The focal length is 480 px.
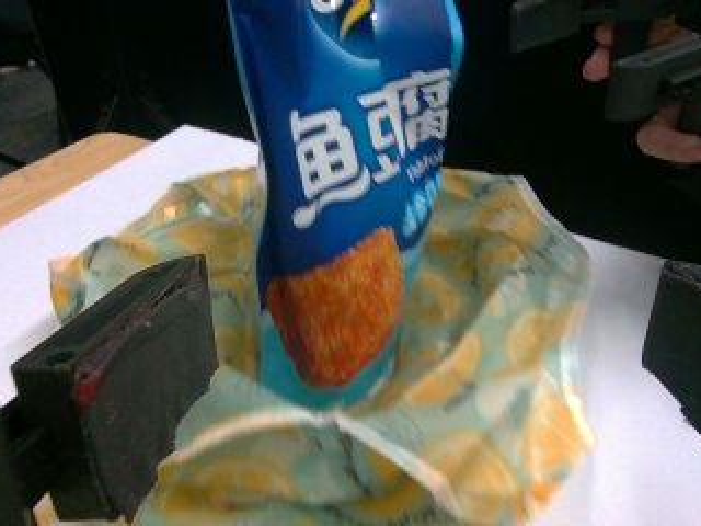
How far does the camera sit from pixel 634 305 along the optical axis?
340 mm

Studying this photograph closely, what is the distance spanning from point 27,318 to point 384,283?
21.5cm

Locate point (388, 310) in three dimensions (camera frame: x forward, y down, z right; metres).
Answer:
(0.236, 0.023, 0.020)

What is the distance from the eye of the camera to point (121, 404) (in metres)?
0.07

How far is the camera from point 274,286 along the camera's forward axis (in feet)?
0.61

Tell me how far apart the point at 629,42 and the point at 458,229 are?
0.453 ft

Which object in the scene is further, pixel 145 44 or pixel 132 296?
pixel 145 44

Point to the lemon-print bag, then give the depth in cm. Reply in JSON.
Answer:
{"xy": [360, 437], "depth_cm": 15.5}

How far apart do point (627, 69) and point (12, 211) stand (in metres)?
0.44

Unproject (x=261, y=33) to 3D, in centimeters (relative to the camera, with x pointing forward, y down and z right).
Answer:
(14.1, -6.7, -2.6)

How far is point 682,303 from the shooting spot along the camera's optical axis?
0.08 metres

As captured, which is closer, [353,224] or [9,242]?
[353,224]

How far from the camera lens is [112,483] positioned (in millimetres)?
65

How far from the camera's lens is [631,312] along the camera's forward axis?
13.17 inches

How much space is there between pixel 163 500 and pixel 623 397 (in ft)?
0.83

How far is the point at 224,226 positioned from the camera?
303 mm

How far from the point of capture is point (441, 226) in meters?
0.31

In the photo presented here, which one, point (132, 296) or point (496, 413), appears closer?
point (132, 296)

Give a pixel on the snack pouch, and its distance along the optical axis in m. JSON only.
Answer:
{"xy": [349, 220], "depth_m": 0.187}
